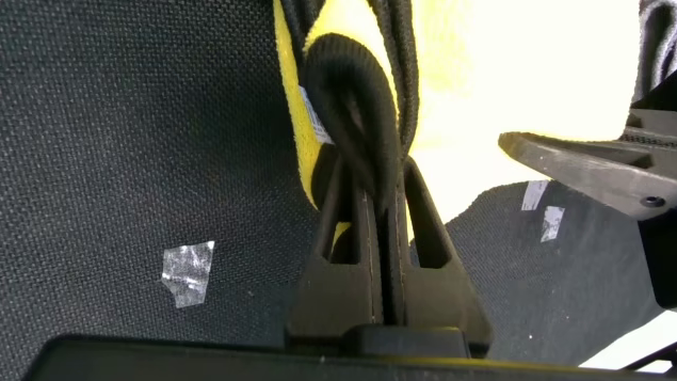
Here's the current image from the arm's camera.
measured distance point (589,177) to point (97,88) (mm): 179
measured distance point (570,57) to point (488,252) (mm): 128
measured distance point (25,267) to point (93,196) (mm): 27
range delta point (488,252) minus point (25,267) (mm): 115
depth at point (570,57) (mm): 119
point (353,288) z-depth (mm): 84
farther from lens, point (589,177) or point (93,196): point (589,177)
